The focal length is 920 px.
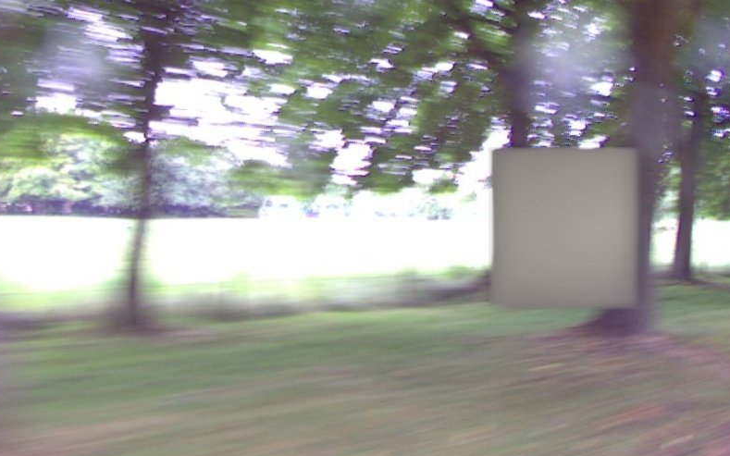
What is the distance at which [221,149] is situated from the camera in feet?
51.3

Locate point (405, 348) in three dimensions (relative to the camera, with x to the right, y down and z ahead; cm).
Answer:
(46, 142, 1166)

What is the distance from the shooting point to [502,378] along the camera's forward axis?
9.62 m

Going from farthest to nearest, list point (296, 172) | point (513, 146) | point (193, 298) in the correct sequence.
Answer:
point (513, 146) > point (296, 172) > point (193, 298)

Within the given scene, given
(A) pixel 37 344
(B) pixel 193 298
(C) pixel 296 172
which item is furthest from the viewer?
(C) pixel 296 172

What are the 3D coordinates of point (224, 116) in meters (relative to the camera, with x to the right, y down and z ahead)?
(-2.61, -1.98, 16.75)

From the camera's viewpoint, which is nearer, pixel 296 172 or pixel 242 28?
pixel 242 28

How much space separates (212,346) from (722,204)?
96.6 feet

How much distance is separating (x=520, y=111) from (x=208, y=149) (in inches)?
278

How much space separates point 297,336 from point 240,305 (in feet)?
7.74

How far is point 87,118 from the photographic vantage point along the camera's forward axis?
52.9 ft

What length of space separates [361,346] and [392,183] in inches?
446

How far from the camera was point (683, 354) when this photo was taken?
12.2 metres

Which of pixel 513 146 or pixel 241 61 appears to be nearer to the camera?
pixel 241 61

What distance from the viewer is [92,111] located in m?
13.8

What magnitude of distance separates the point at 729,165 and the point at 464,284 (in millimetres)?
20841

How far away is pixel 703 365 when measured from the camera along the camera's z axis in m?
11.5

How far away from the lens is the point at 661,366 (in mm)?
11132

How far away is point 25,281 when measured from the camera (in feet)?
50.8

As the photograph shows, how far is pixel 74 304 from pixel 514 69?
37.2 feet

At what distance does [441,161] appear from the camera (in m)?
25.0

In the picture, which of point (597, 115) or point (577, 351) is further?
point (597, 115)

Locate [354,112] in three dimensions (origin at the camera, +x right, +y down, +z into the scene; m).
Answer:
(-0.25, -2.25, 18.84)
